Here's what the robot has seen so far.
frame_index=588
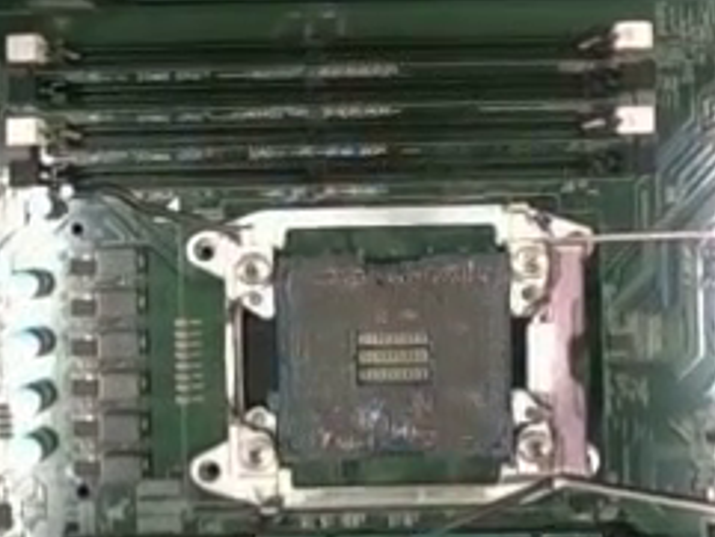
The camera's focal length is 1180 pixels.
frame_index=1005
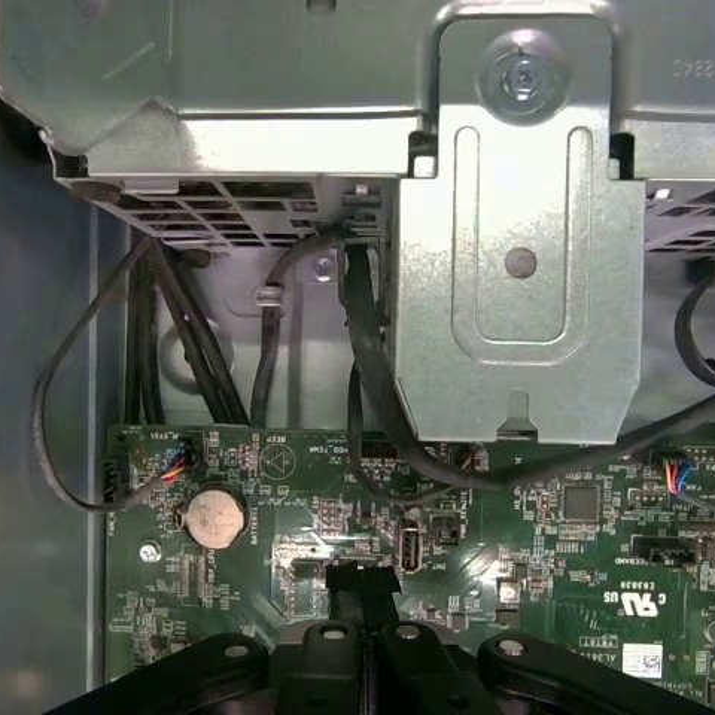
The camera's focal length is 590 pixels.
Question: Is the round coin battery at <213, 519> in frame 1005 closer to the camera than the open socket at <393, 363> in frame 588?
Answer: Yes

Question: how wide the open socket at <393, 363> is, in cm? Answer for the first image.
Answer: 9.0 cm

